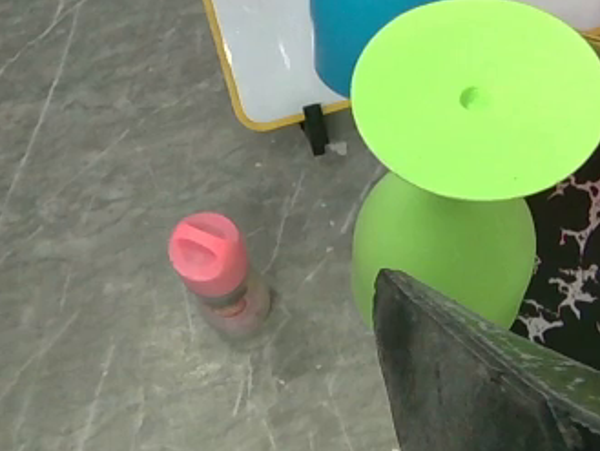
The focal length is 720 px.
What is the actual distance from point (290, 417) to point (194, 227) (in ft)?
0.526

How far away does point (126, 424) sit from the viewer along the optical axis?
0.487 m

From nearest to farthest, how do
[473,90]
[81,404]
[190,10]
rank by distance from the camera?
[473,90]
[81,404]
[190,10]

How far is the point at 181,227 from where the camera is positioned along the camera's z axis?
1.302 feet

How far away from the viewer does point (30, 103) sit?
598 mm

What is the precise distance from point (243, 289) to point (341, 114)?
19.3 cm

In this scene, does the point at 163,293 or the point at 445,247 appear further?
the point at 163,293

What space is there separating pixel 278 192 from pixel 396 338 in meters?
0.405

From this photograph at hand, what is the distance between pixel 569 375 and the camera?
0.100m

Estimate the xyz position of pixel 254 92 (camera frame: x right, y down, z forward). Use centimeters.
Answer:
(-3.4, -9.9, 52.8)

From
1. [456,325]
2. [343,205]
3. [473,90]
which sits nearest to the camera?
[456,325]

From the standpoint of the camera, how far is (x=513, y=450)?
9.7cm

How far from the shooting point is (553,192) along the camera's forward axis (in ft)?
1.663

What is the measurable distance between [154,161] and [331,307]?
18.4 centimetres

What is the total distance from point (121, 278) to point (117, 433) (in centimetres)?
11.2

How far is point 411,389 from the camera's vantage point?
0.136m

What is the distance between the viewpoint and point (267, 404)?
48.5 centimetres

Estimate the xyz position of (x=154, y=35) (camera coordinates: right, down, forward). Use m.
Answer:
(-0.129, -0.168, 0.614)

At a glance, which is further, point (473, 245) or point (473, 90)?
point (473, 245)

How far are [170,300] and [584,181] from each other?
0.966ft

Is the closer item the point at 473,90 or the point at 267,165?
the point at 473,90

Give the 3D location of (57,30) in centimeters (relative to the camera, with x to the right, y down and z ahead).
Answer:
(-22.2, -18.0, 62.6)

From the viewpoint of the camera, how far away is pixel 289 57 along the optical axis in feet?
1.732
